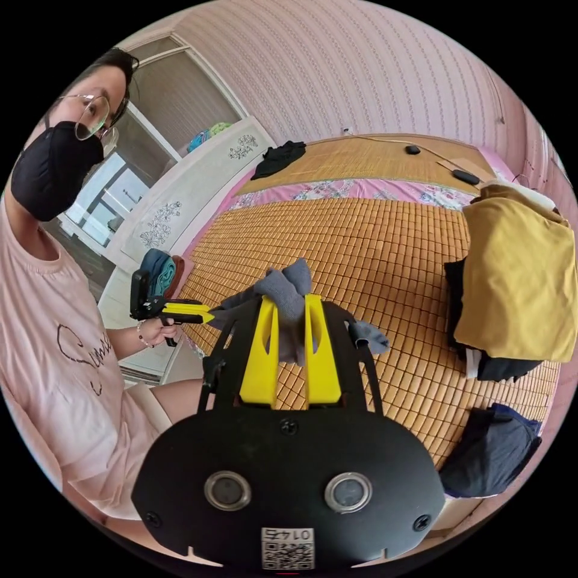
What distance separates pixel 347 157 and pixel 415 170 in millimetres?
474

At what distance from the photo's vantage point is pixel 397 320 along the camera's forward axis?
0.385 m

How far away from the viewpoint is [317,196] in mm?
772

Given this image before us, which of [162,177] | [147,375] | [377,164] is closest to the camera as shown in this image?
[377,164]

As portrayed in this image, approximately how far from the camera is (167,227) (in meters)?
1.073

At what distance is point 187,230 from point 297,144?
1.292 meters

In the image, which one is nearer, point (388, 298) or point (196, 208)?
point (388, 298)

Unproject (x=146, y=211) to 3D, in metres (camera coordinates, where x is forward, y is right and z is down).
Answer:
(0.918, -1.093, -0.638)

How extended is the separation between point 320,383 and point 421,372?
412mm

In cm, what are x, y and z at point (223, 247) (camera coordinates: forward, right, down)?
(92.4, -38.6, -27.9)

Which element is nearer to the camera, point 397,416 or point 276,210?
point 397,416

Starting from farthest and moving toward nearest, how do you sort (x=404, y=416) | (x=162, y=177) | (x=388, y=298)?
(x=162, y=177), (x=388, y=298), (x=404, y=416)

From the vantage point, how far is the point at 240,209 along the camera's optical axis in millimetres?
1089

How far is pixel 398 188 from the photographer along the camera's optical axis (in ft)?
1.884

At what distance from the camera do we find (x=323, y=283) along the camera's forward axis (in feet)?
1.757

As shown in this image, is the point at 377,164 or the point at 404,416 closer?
the point at 404,416

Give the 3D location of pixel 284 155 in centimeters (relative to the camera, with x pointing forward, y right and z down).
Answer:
(120.2, -4.6, -124.8)

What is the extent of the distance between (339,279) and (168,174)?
1507 millimetres

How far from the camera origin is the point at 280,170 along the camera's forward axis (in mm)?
1164

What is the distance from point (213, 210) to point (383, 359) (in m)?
1.591

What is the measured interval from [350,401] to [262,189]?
53.04 inches

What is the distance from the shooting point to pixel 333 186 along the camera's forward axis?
759mm

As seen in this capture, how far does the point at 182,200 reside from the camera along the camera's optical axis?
3.576 feet
